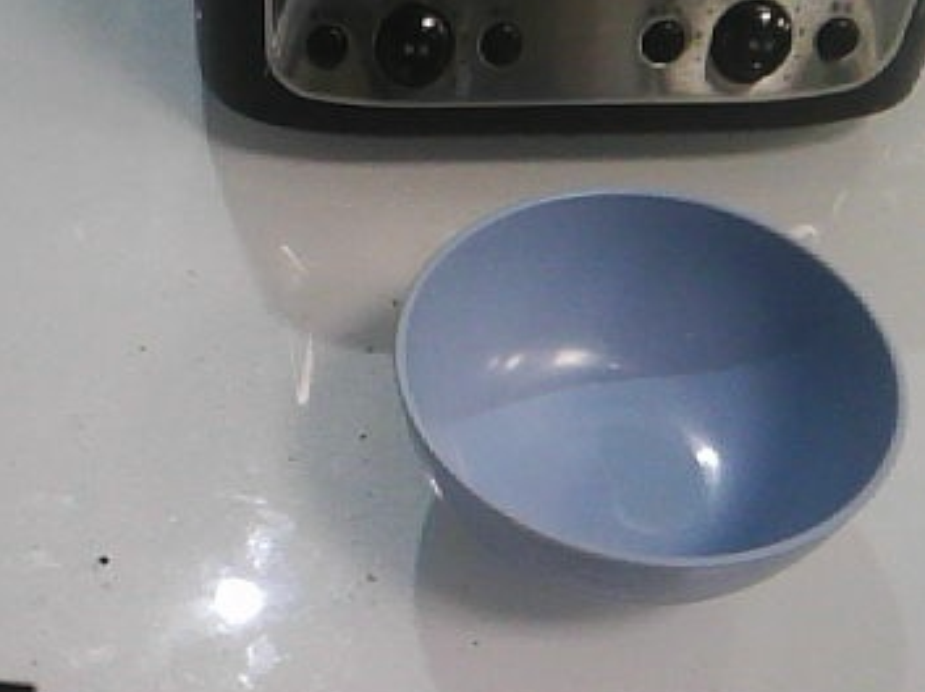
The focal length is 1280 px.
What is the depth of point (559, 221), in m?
0.387
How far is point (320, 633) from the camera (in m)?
0.360
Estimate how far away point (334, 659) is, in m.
0.356
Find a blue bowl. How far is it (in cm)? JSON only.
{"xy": [653, 397], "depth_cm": 40.4}
